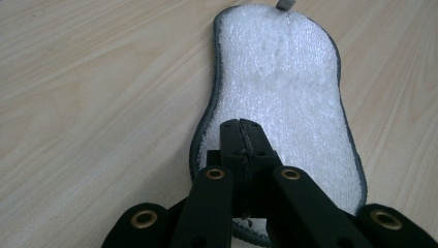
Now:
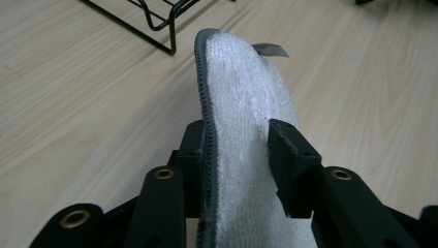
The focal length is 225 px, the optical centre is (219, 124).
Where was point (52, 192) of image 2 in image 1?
[115, 89]
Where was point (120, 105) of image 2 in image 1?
[176, 28]
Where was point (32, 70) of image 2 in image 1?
out of view
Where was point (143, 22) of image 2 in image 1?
out of view
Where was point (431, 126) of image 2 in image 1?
out of view
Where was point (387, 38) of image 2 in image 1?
out of view
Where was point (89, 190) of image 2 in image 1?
[147, 93]
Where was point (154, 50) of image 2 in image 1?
out of view
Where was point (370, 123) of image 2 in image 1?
[413, 80]
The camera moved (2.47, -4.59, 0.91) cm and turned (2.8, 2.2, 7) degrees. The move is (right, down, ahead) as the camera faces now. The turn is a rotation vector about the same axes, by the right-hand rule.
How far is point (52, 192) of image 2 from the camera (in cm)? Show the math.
Match in image 1: (115, 89)
Lens distortion: small
With the camera's turn undone = (115, 89) rotated by (-2.8, -2.2, -7) degrees = (102, 113)
Disparity in y = 113 - 192 = -79 px
Pixels from centre = 113 - 124 = -11 px
Depth = (focal length · move down - pixels from centre · move ahead) / disparity = (225 · (-4.59) - (-11) · 0.91) / (-79) = (-1032.75 - (-10.01)) / (-79) = -1022.74 / (-79) = 12.9 cm
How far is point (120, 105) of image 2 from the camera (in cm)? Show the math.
Match in image 1: (176, 28)
Lens distortion: small
With the camera's turn undone = (176, 28) rotated by (-2.8, -2.2, -7) degrees = (157, 46)
Disparity in y = 46 - 105 = -59 px
Pixels from centre = 46 - 124 = -78 px
Depth = (focal length · move down - pixels from centre · move ahead) / disparity = (225 · (-4.59) - (-78) · 0.91) / (-59) = (-1032.75 - (-70.98)) / (-59) = -961.77 / (-59) = 16.3 cm
